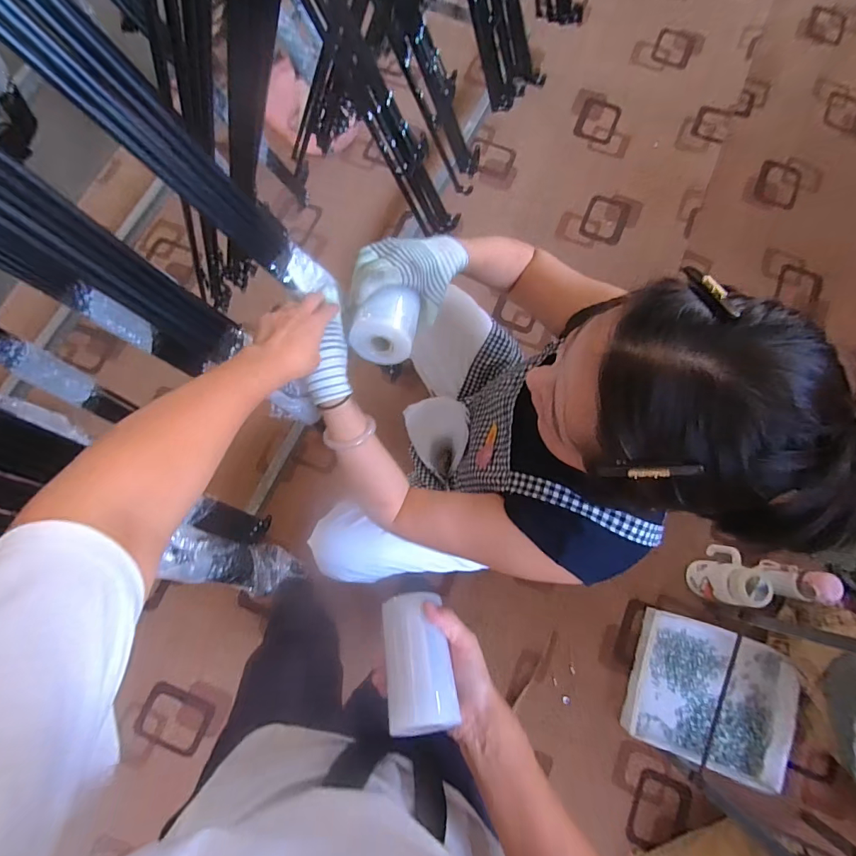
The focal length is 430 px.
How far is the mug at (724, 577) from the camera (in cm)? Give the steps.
Opposite edges: (685, 582), (770, 582)
Real size ≈ 22.8 cm
Apparent size = 770 - 685 = 85 px
Depth = focal length × real size / apparent size = 430 × 22.8 / 85 = 115.3 cm
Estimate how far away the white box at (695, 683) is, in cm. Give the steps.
Opposite edges: (630, 673), (796, 728)
Real size ≈ 45.9 cm
Apparent size = √((796 - 630)² + (728 - 673)²) = 175 px
Depth = focal length × real size / apparent size = 430 × 45.9 / 175 = 112.8 cm
